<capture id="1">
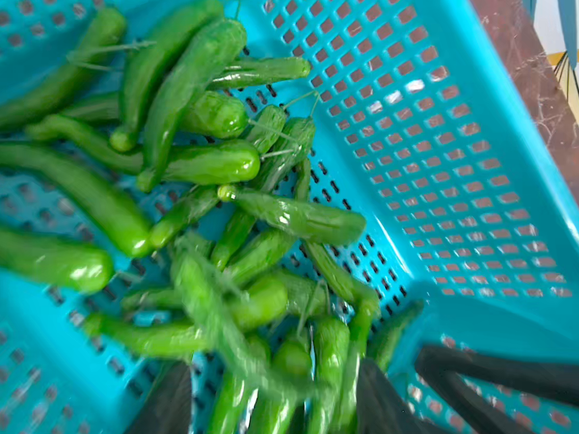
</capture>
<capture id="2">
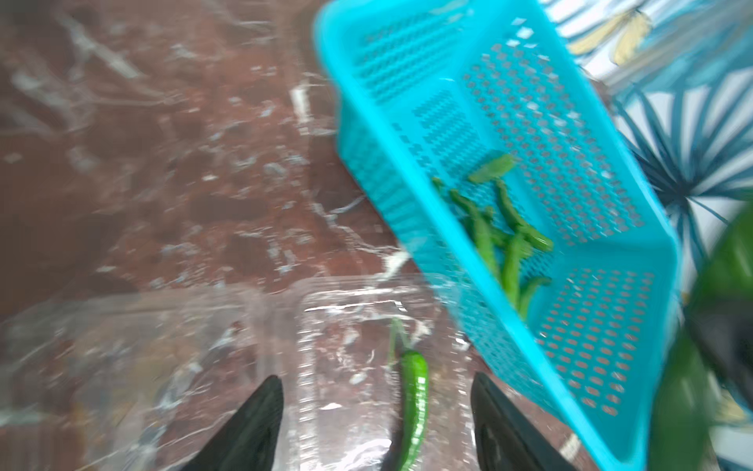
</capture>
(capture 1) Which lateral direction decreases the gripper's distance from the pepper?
Left.
